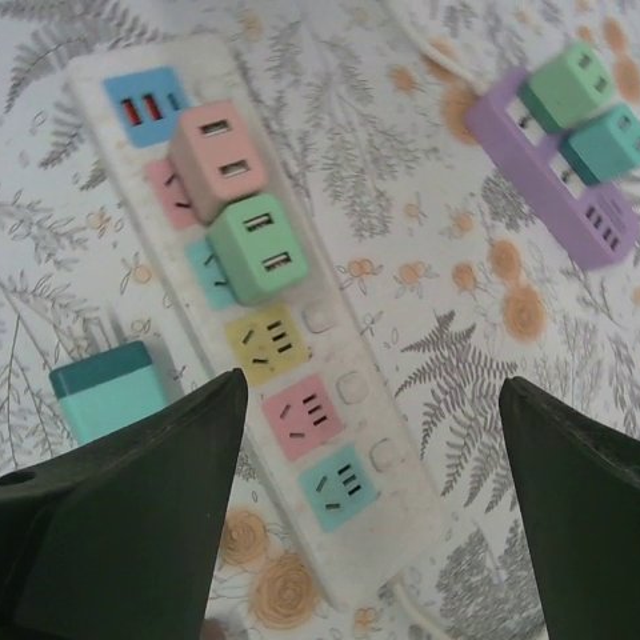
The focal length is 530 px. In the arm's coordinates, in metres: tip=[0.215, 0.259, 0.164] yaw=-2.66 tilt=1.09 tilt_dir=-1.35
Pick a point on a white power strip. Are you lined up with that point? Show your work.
White power strip: pixel (359, 539)
Going straight down, the gripper lands at: (263, 391)
Offset right in the image ≈ 0.055 m
Offset up in the image ≈ -0.076 m
Image right, in the arm's axes = (cos(yaw), sin(yaw)) = (cos(-2.66), sin(-2.66)) = (-0.886, -0.463)
Image up, in the arm's axes = (-sin(yaw), cos(yaw)) = (0.463, -0.886)
Move = offset right × image right + offset up × image up = 0.055 × (-0.886, -0.463) + (-0.076) × (0.463, -0.886) = (-0.084, 0.042) m
New position = tip + move = (0.215, 0.259) + (-0.084, 0.042) = (0.131, 0.301) m
Distance to move = √((-0.084)² + 0.042²) = 0.094 m
Lined up (within 0.02 m)? 0.094 ≥ 0.02, so no
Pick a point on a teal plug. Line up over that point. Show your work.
Teal plug: pixel (252, 239)
Going straight down, the gripper lands at: (263, 391)
Offset right in the image ≈ -0.019 m
Offset up in the image ≈ 0.062 m
Image right, in the arm's axes = (cos(yaw), sin(yaw)) = (cos(-2.66), sin(-2.66)) = (-0.886, -0.463)
Image up, in the arm's axes = (-sin(yaw), cos(yaw)) = (0.463, -0.886)
Move = offset right × image right + offset up × image up = -0.019 × (-0.886, -0.463) + 0.062 × (0.463, -0.886) = (0.046, -0.046) m
New position = tip + move = (0.215, 0.259) + (0.046, -0.046) = (0.261, 0.213) m
Distance to move = √(0.046² + (-0.046)²) = 0.065 m
Lined up before moving (within 0.02 m)? 0.065 ≥ 0.02, so no
